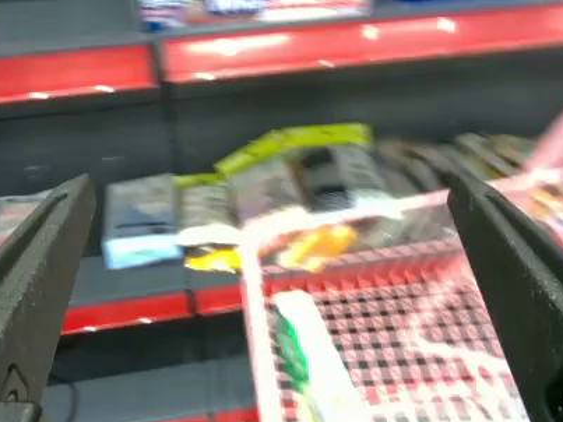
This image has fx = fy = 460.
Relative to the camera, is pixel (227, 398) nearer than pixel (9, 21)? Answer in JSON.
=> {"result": false}
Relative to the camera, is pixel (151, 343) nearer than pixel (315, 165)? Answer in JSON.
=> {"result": false}
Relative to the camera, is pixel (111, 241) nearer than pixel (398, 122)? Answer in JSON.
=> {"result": true}
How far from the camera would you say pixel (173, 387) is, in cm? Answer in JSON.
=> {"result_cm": 101.7}
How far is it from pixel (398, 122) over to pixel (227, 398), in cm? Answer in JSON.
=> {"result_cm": 68.6}
